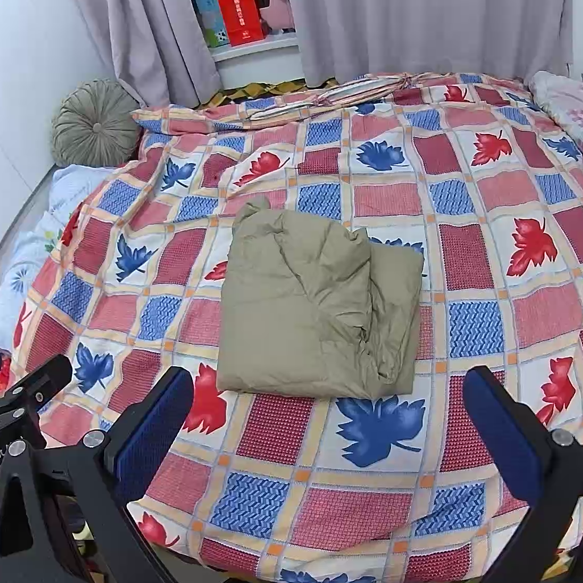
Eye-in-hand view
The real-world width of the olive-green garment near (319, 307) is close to 305 millimetres.
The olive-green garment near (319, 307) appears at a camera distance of 443 millimetres.
